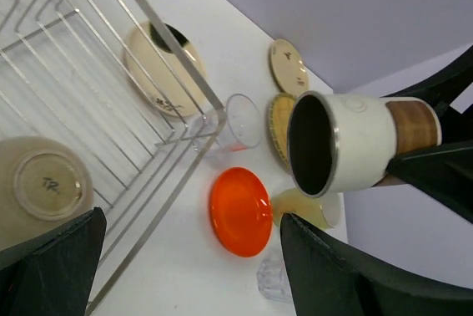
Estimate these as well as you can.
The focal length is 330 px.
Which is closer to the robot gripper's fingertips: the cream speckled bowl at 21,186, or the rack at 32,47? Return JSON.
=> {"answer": "cream speckled bowl"}
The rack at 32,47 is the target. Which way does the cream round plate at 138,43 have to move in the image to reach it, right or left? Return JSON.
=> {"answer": "left"}
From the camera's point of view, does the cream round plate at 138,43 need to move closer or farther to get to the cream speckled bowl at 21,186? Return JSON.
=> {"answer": "closer"}
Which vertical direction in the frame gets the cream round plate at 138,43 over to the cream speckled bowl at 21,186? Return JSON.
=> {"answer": "down"}
